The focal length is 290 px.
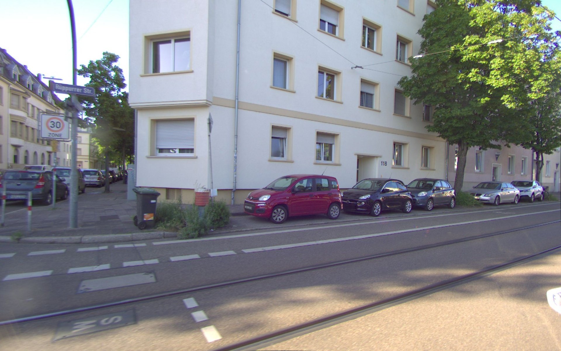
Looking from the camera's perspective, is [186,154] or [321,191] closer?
[321,191]

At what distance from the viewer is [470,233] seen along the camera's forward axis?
7641 millimetres

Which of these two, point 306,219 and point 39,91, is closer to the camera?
point 306,219

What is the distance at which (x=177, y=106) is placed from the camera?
11628 millimetres

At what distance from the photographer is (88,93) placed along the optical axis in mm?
7036

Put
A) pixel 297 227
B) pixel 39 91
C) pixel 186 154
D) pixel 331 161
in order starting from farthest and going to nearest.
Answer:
pixel 39 91 → pixel 331 161 → pixel 186 154 → pixel 297 227

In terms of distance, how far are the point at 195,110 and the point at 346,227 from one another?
7.26 m

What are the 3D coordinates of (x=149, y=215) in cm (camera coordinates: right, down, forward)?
(-329, 89, 713)

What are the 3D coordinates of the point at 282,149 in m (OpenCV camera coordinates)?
(-0.03, -1.29, 13.76)

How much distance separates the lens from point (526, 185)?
837 inches

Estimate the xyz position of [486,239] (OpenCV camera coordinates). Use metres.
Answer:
(4.93, 1.43, 6.93)

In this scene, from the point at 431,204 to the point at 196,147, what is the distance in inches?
493

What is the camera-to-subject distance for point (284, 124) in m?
13.3

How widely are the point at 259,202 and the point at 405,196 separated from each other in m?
7.28

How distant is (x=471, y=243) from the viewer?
21.4 feet

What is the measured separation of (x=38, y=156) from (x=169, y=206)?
49733 mm

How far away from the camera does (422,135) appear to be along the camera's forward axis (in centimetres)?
1962

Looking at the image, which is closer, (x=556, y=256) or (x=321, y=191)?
(x=556, y=256)

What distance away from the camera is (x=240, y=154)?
12.1m

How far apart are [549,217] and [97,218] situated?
15541 mm

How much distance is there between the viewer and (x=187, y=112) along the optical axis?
11.5 m

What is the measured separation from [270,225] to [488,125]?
1553cm

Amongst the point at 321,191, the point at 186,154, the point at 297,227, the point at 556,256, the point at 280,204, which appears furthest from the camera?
the point at 186,154
